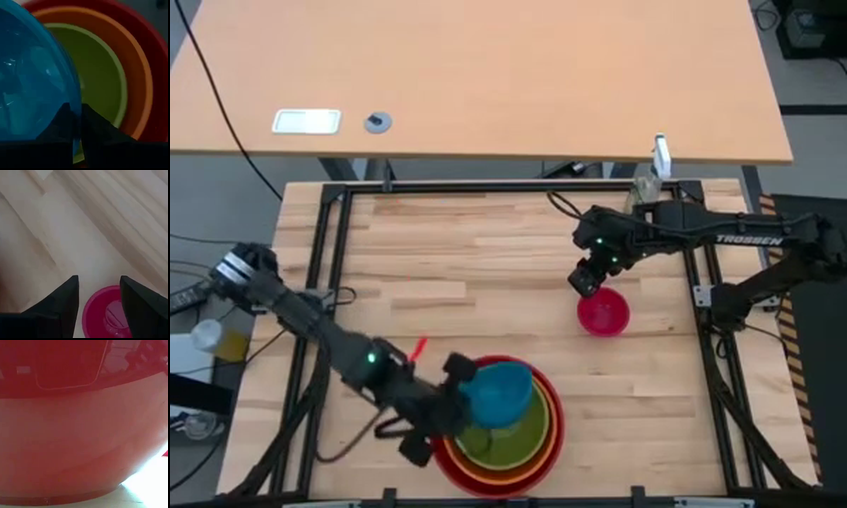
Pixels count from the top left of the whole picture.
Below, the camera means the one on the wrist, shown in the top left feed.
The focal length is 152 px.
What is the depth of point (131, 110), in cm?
18.0
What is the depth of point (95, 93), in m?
0.222
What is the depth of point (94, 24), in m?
0.217
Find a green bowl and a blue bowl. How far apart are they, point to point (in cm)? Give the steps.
Green bowl: at (100, 80), depth ≈ 21.9 cm
Blue bowl: at (5, 74), depth ≈ 15.5 cm
Gap across the image ≈ 11.2 cm
Depth gap = 21.9 − 15.5 = 6.4 cm
Straight-line distance = √(gap across the image² + depth gap²) = √(11.2² + 6.4²) = 12.9 cm
